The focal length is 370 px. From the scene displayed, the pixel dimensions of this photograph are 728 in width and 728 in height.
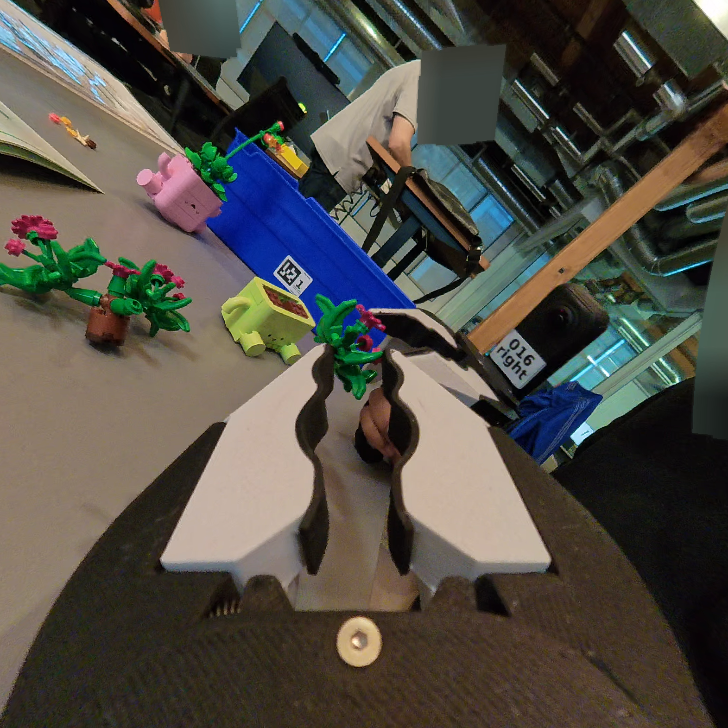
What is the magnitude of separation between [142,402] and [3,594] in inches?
3.67

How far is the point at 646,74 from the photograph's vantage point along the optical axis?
2368mm

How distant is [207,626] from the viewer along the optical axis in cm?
4.9

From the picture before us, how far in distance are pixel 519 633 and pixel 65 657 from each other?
0.206 ft

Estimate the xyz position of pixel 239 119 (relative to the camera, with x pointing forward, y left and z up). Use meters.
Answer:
(1.985, 0.633, 1.232)

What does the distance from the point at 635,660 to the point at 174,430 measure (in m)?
0.182

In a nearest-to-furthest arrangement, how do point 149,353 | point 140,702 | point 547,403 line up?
point 140,702 → point 149,353 → point 547,403

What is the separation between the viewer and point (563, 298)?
0.869 feet

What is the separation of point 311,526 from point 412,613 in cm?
2.5

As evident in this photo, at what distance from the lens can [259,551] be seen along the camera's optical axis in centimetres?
6.3

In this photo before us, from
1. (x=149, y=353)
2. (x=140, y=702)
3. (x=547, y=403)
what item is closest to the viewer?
(x=140, y=702)

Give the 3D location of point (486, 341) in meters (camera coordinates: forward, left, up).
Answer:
(2.896, -0.945, 0.159)

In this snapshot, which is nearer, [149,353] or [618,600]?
[618,600]

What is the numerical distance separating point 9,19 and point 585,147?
15.983 feet

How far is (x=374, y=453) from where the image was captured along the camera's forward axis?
30.5 cm

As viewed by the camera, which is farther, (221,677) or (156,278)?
(156,278)

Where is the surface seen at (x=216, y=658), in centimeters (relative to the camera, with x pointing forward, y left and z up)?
(4.6, 1.9, -3.8)

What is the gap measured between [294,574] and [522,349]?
26.3 cm

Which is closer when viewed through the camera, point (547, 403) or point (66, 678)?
point (66, 678)

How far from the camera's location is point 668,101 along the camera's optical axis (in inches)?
93.25

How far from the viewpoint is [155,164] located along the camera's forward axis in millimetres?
482

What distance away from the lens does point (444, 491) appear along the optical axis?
0.075m

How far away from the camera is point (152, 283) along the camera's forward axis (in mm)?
212
